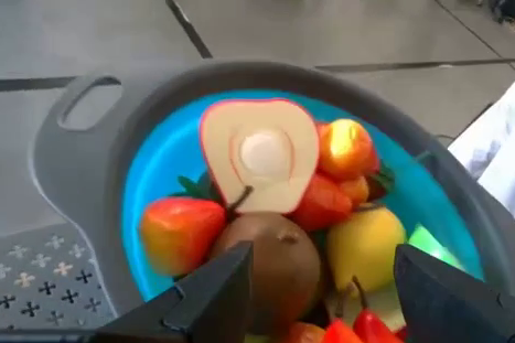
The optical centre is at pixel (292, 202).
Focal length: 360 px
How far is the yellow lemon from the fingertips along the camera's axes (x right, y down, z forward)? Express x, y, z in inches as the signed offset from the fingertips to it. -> (1.2, 0.1, 2.7)
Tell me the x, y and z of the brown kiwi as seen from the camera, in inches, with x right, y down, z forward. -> (-0.3, 0.9, 5.4)
